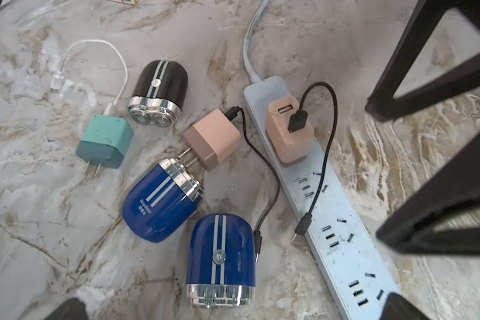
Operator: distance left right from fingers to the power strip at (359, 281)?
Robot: 0.096 meters to the right
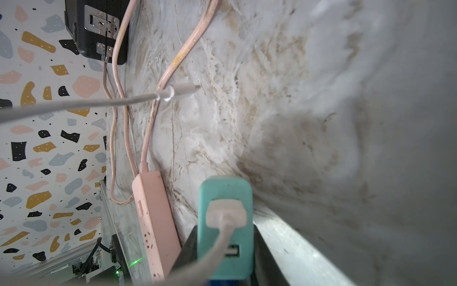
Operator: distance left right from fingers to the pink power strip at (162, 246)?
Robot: 0.071 meters to the left
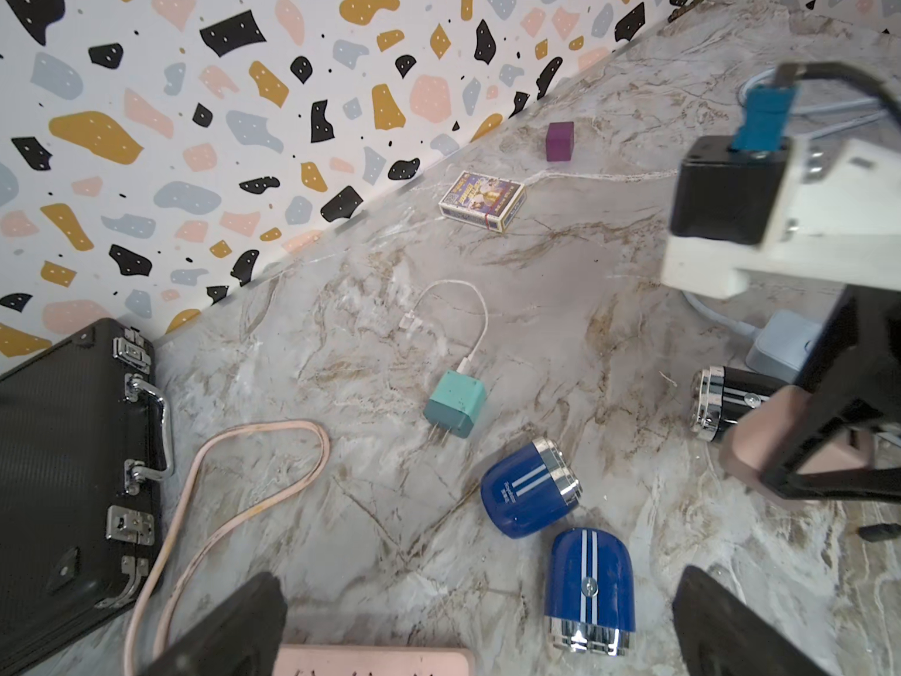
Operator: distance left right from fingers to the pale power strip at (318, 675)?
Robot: 0.106 meters to the left
